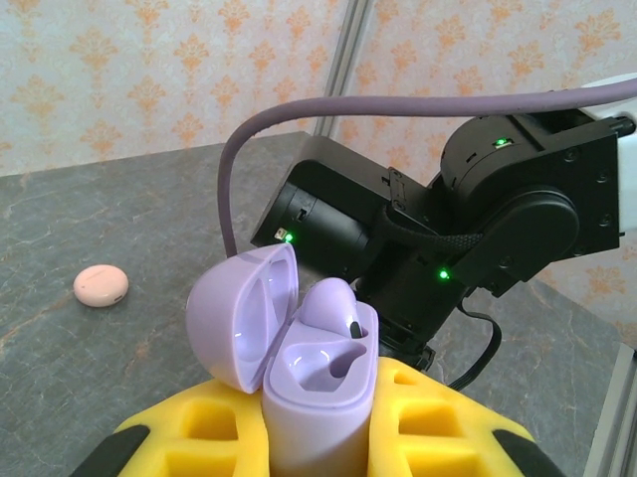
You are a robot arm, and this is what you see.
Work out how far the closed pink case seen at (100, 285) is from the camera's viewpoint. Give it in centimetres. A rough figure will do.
39 cm.
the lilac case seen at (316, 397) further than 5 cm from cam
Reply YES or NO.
YES.
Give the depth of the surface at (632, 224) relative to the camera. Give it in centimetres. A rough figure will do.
17 cm.
